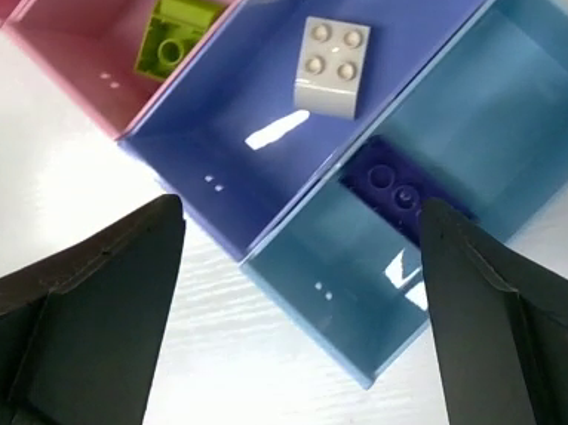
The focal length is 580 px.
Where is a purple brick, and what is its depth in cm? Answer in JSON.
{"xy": [405, 196], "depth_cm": 29.7}
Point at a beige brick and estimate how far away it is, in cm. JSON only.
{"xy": [331, 68], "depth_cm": 28.9}
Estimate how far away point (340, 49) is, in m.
0.288
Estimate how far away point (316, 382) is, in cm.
31.8
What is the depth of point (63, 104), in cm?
33.2
